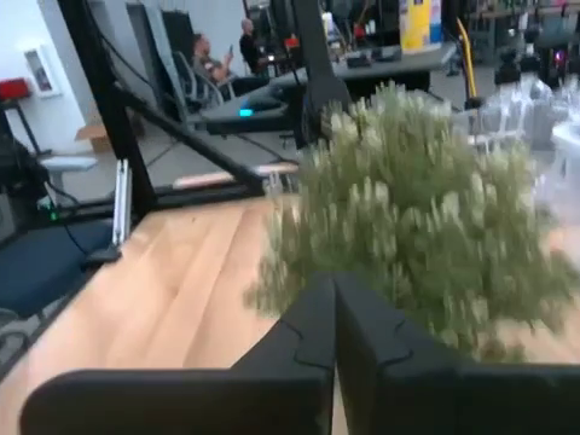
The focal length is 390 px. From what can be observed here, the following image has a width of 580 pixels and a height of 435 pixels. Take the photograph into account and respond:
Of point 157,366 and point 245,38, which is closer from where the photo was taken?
point 157,366

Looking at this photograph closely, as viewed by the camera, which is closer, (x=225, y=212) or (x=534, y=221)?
(x=534, y=221)

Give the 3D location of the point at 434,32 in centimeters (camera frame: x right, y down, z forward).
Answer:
(39.2, -50.3, 105.6)

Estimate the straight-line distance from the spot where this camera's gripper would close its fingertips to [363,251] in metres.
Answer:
0.078

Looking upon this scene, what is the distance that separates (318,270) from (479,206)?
0.254 feet

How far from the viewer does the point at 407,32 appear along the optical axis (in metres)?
1.068

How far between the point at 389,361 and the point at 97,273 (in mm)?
593

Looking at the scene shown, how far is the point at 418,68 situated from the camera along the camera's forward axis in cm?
89.3

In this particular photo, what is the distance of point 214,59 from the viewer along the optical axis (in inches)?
204.55

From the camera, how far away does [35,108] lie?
198.60 inches

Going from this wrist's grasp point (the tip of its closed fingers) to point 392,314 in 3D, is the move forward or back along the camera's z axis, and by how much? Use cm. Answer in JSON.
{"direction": "back", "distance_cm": 3.2}

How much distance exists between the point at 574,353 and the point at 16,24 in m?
6.186

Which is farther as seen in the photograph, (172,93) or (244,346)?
(172,93)

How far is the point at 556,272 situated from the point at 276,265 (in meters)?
0.137

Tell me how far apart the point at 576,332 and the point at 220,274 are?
1.241 ft

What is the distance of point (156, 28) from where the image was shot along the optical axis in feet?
17.286

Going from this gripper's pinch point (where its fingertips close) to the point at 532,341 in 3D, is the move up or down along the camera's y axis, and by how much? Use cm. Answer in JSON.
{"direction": "down", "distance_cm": 8.5}

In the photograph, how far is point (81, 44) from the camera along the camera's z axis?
2.052ft

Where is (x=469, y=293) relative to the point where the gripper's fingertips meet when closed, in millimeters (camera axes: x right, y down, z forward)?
(68, 14, 63)

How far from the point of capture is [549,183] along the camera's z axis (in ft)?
1.447

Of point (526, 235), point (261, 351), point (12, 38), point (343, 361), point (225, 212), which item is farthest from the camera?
point (12, 38)

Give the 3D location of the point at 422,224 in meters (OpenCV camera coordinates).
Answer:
(0.058, 0.003, 0.170)

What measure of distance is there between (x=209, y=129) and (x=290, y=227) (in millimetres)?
1082

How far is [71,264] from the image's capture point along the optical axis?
1312mm

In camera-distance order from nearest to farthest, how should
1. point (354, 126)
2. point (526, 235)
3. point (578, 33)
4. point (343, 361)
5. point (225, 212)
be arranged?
1. point (343, 361)
2. point (526, 235)
3. point (354, 126)
4. point (225, 212)
5. point (578, 33)

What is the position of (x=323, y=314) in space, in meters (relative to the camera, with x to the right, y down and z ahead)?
(0.007, 0.019, 0.077)

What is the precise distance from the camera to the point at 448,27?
114.7cm
